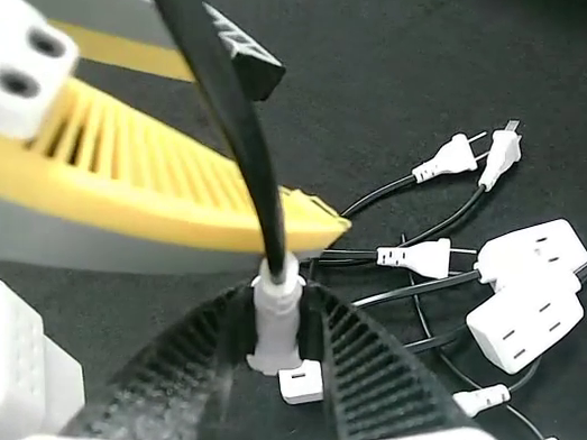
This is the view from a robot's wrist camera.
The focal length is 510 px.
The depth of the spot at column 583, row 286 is 265 mm.
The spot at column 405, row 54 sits 367 mm from the camera.
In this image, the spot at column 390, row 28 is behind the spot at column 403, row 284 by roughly 101 mm.
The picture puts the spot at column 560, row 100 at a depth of 330 mm.
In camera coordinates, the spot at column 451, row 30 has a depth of 376 mm.
